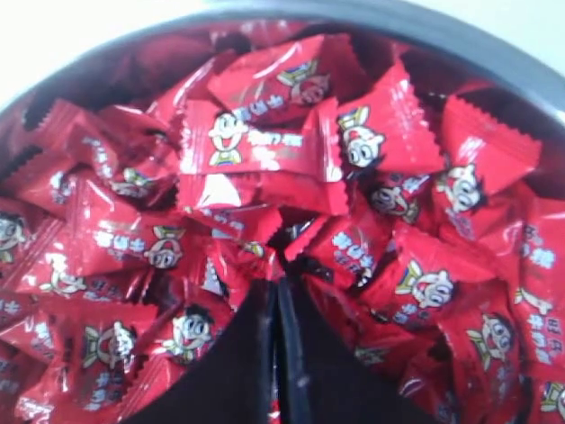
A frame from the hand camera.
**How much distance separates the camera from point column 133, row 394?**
Depth: 133 millimetres.

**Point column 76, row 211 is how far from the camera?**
135 millimetres.

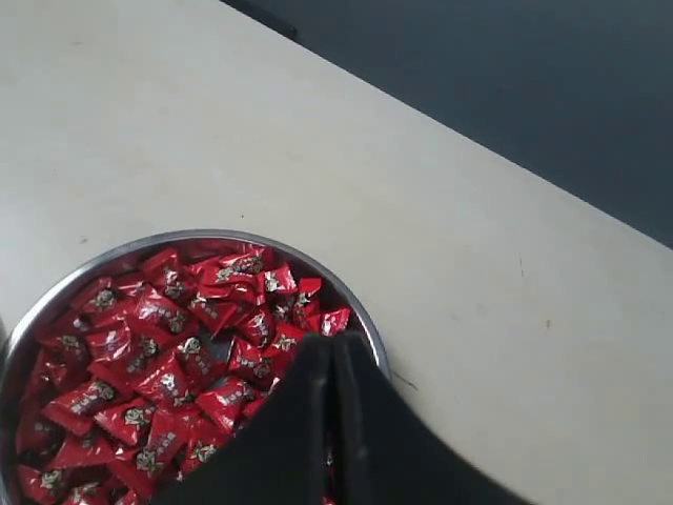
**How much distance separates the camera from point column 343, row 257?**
Depth: 444 millimetres.

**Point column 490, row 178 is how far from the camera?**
549 millimetres.

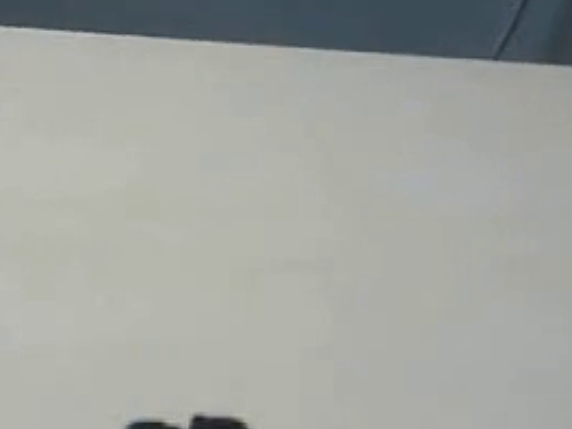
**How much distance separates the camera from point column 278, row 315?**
Depth: 495 millimetres.

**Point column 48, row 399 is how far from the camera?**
434 millimetres.

